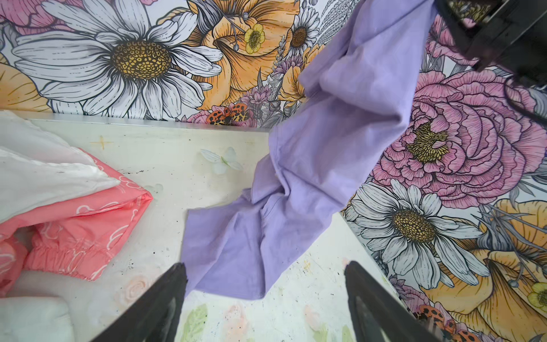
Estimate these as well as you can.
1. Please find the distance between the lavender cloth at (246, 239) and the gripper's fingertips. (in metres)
0.314 metres.
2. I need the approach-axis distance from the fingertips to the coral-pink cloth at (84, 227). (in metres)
0.131 metres.
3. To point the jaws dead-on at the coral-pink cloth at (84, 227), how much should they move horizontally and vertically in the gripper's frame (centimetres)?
23.6 centimetres to the left, then 9.3 centimetres down.
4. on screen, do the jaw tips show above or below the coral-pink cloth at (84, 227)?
Below.
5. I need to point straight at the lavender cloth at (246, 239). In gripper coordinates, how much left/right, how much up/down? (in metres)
0.039 metres to the left, then 0.215 metres down.
